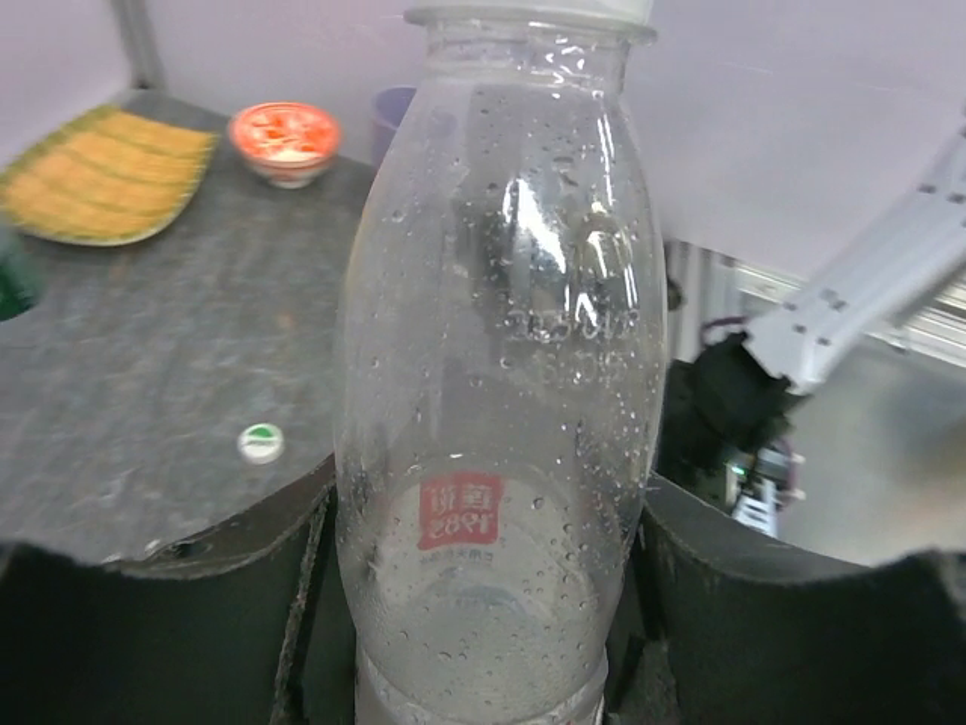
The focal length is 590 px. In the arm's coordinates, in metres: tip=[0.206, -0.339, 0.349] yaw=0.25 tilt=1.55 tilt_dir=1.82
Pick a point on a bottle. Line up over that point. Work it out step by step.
Bottle: at (501, 354)
Where the gripper would land: (485, 438)
Error right in the image ≈ -0.008 m, ignoring height (the point only appears right of the landing spot because of the viewpoint)
Error up in the image ≈ -0.031 m, ignoring height (the point only appears above the landing spot because of the viewpoint)
Image right, in the arm's axes = (cos(yaw), sin(yaw)) = (cos(0.25), sin(0.25)) = (0.969, 0.247)
Image up, in the arm's axes = (-sin(yaw), cos(yaw)) = (-0.247, 0.969)
Move = error right · image right + error up · image up = -0.008 · (0.969, 0.247) + (-0.031) · (-0.247, 0.969) = (0.000, -0.032) m
Target = tip + move = (0.206, -0.339) + (0.000, -0.032) = (0.206, -0.371) m
Distance to move = √(0.000² + (-0.032)²) = 0.032 m
Lined up already (within 0.02 m)? 0.032 ≥ 0.02, so no
